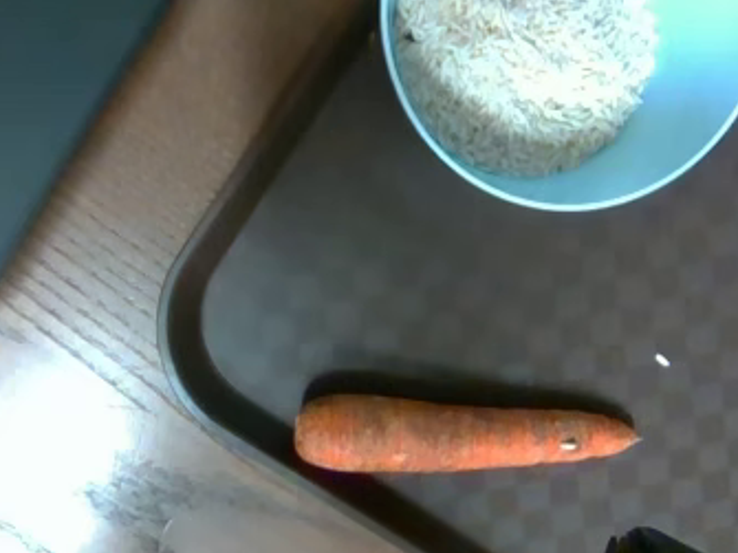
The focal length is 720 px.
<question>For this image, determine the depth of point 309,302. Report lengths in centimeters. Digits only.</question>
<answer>27.0</answer>
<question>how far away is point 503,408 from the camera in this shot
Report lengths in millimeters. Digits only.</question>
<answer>278</answer>
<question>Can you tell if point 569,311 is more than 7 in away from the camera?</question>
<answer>Yes</answer>
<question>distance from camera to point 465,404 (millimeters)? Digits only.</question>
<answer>285</answer>
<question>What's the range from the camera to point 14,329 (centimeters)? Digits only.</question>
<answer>25.3</answer>
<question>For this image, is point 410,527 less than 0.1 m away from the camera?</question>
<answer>No</answer>
